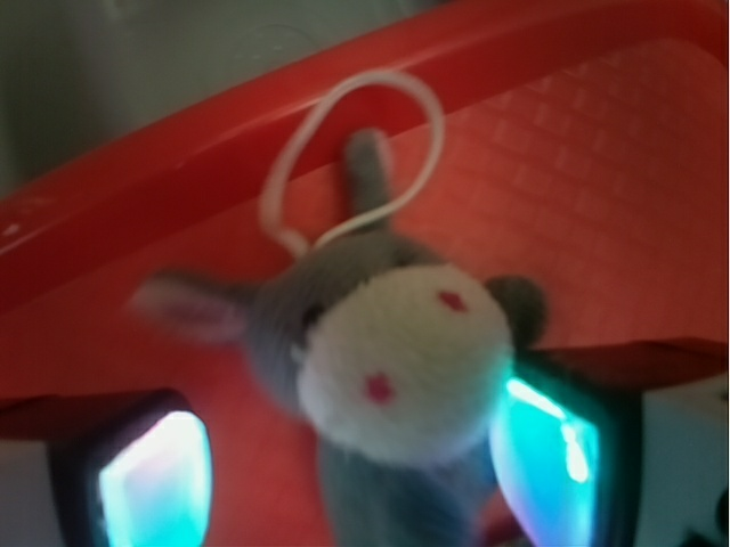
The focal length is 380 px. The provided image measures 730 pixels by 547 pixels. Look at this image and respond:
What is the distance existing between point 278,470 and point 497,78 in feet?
0.34

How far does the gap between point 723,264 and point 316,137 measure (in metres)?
0.11

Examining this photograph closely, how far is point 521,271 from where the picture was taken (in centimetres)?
8.8

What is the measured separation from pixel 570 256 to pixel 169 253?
95 mm

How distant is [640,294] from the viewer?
0.09m

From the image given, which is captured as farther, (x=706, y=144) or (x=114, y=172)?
(x=706, y=144)

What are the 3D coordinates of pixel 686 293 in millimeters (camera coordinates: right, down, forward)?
(87, 4, 89)

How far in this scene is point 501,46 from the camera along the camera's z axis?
0.08 m

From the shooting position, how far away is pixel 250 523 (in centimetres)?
8.7

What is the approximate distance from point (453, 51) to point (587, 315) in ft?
0.22

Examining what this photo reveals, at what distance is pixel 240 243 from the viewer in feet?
0.28

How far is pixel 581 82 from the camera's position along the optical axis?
0.292 ft

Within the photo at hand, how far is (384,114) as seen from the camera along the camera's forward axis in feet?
0.27

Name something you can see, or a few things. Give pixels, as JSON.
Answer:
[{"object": "gray animal", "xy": [400, 353]}]

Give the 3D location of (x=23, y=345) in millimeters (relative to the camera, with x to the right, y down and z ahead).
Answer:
(-78, 16, 84)

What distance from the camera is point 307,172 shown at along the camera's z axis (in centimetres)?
8.6

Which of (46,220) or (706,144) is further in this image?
(706,144)
